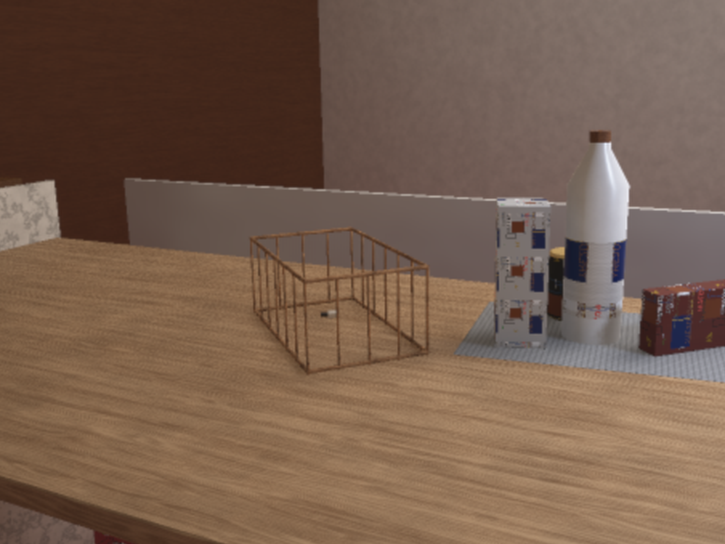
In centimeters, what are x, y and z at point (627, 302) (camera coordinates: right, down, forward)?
(46.6, 5.4, 133.6)

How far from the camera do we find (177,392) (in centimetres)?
100.0

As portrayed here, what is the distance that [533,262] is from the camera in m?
1.092

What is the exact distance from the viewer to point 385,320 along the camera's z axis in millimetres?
1246

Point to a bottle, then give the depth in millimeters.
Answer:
(595, 246), 1096 millimeters

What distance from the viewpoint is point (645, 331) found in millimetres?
1092

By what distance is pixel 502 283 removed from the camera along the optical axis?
1.105 meters

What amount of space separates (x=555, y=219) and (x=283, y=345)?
783 mm

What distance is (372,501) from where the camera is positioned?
2.412ft

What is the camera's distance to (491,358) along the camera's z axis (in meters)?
1.090

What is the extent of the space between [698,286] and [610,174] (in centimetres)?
20.8

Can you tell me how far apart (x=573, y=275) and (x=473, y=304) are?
255mm

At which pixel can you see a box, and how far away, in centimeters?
[522,273], 109.8 centimeters

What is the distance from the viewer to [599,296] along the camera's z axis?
1114 mm

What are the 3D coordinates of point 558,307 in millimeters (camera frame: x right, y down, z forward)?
(318, 57, 1236)
